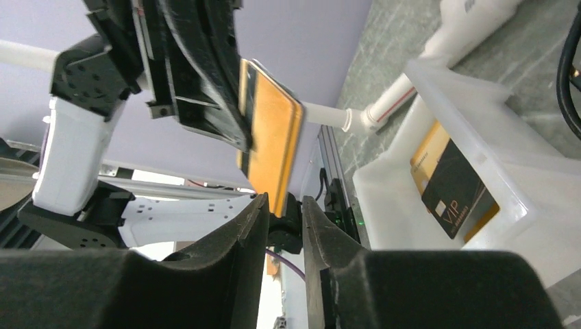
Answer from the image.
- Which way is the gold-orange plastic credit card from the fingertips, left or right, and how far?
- Left: 0.8 centimeters
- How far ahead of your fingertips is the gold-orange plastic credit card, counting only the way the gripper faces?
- 4.7 centimeters
